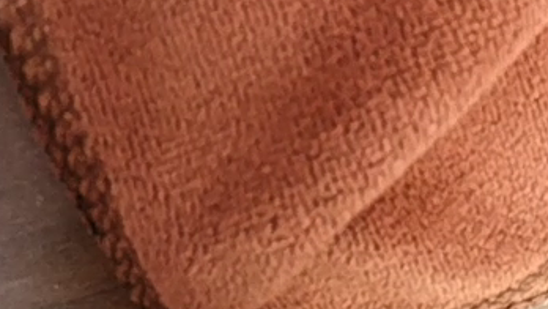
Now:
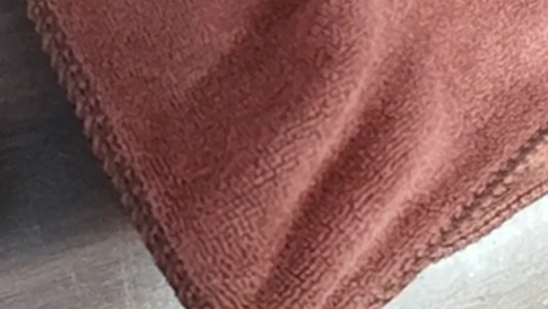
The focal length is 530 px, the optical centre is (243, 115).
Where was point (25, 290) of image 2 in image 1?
out of view
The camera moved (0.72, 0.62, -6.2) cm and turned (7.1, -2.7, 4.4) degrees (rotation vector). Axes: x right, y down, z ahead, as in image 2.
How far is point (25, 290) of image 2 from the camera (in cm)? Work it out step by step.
Same point in image 1: out of view, so can't triangulate
Depth ≈ 14.4 cm
